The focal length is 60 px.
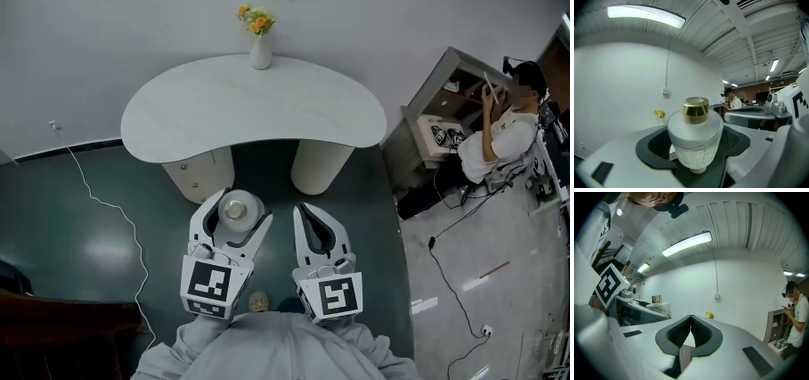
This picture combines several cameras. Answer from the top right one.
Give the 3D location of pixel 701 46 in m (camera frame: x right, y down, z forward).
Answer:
(0.239, -1.262, 1.369)

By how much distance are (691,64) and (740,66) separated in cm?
249.4

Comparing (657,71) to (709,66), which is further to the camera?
(709,66)

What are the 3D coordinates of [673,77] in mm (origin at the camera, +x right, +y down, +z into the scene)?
(-311, -279, 1007)

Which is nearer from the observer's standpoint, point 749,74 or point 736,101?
point 736,101

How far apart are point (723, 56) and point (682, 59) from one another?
4.811ft

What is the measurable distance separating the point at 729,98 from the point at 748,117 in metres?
1.230

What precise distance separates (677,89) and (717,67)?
1.673m

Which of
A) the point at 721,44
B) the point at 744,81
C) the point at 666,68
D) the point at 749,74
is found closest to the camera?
the point at 666,68

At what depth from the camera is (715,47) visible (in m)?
1.261

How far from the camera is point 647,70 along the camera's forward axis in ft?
2.567

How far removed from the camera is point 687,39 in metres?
1.139

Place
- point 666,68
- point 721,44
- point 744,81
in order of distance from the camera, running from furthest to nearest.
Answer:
point 744,81
point 721,44
point 666,68

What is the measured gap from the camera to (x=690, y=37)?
3.646ft

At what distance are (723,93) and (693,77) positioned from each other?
2.350ft

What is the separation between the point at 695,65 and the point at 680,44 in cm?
61.2

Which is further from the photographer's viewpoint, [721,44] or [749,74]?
[749,74]

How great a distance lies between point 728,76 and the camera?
3.347 metres

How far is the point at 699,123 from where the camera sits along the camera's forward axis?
0.061m

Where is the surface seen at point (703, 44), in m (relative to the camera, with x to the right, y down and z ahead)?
(0.282, -1.279, 1.303)

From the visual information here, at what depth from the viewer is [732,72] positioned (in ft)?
9.339

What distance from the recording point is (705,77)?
4.837 ft

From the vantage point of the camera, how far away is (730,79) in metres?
3.905
